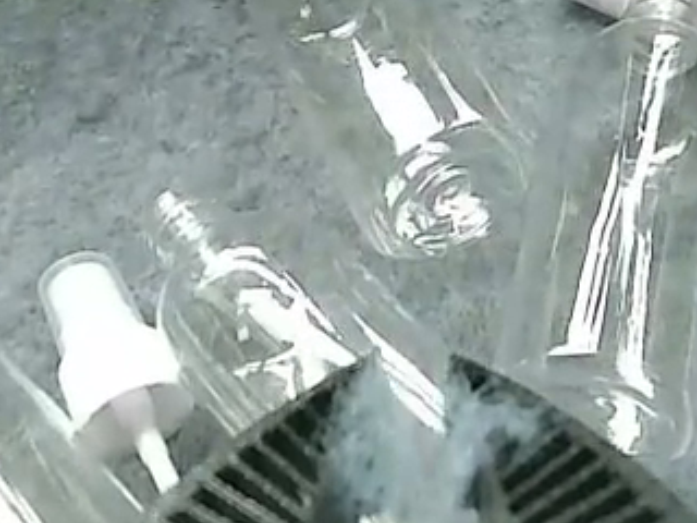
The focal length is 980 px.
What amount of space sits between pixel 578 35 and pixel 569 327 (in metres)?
0.092

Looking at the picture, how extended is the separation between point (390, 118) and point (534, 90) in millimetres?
38

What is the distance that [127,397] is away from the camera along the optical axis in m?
0.196

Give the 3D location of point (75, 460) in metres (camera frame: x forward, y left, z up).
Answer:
(0.211, 0.056, -0.041)

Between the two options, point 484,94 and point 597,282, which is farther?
point 484,94

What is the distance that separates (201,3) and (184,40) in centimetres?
1.6

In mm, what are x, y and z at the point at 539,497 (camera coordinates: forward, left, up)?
(103, -20, -25)

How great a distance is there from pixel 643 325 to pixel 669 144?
5.2 centimetres

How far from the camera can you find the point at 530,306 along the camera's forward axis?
8.53 inches

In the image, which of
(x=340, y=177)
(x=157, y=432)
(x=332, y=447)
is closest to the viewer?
(x=332, y=447)

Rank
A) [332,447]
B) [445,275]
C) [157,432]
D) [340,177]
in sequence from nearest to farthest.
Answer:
[332,447], [157,432], [445,275], [340,177]

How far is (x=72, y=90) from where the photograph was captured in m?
0.274

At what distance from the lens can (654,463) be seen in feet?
0.632

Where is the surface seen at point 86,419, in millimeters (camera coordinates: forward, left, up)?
(196, 50, -30)

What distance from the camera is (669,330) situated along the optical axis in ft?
0.685

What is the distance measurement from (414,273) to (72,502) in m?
0.086

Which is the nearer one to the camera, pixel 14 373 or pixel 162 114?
pixel 14 373

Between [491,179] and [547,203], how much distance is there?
15mm

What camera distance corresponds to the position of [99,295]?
21.4 centimetres

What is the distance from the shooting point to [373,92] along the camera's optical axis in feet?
0.851

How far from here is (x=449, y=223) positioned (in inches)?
9.14

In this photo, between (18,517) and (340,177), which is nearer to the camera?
(18,517)

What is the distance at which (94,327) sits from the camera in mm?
207
